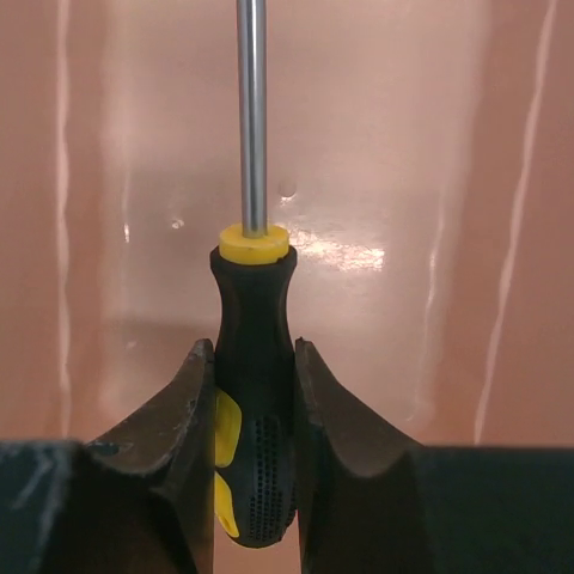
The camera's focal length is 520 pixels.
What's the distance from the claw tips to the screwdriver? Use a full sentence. The screwdriver sits 3.6 cm from the gripper's fingertips.
